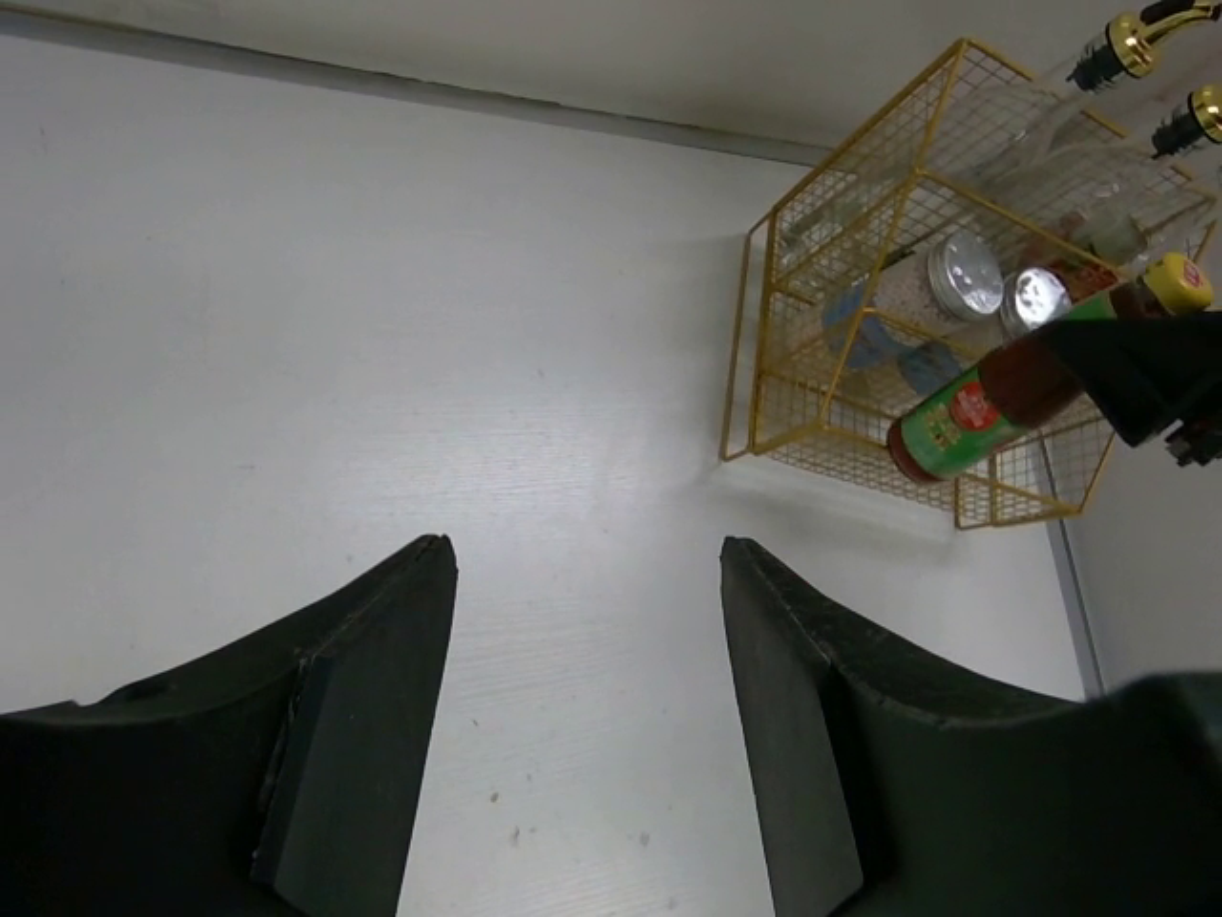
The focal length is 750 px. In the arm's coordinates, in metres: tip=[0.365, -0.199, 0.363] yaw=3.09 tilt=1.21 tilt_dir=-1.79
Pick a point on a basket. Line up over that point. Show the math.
Basket: pixel (884, 195)
Where the gripper would land: (377, 646)
Offset right in the image ≈ 0.268 m
Offset up in the image ≈ 0.274 m
Image right, in the arm's axes = (cos(yaw), sin(yaw)) = (cos(3.09), sin(3.09)) = (-0.999, 0.052)
Image up, in the arm's axes = (-sin(yaw), cos(yaw)) = (-0.052, -0.999)
Move = offset right × image right + offset up × image up = 0.268 × (-0.999, 0.052) + 0.274 × (-0.052, -0.999) = (-0.282, -0.260) m
New position = tip + move = (0.365, -0.199) + (-0.282, -0.260) = (0.083, -0.459) m
Length of the move = √((-0.282)² + (-0.260)²) = 0.384 m
Lined up to begin with (within 0.02 m)? 0.384 ≥ 0.02, so no
